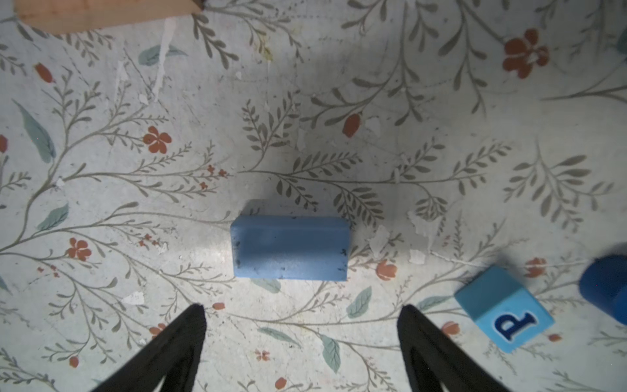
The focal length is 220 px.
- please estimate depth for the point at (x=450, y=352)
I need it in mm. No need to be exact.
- 68 mm
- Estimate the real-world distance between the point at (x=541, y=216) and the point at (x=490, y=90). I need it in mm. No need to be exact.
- 70 mm
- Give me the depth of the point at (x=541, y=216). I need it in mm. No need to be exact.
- 116 mm
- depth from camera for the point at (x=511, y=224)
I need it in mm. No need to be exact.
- 118 mm
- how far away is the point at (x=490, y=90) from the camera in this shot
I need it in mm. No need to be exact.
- 102 mm
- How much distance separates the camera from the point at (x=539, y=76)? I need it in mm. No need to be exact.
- 100 mm
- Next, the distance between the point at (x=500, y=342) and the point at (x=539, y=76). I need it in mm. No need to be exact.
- 124 mm
